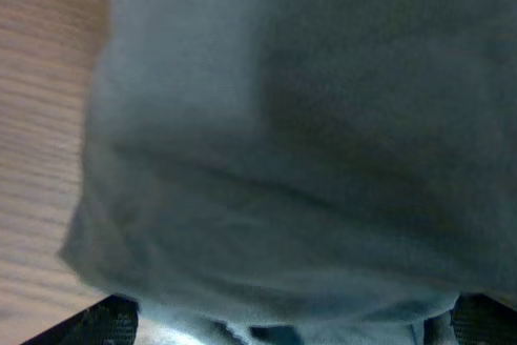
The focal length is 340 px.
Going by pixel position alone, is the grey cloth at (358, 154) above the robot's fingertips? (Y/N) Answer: Y
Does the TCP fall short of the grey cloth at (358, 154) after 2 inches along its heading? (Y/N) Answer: N
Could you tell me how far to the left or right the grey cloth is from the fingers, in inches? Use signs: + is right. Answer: 0.9
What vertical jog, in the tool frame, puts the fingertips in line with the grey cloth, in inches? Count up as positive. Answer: 1.2
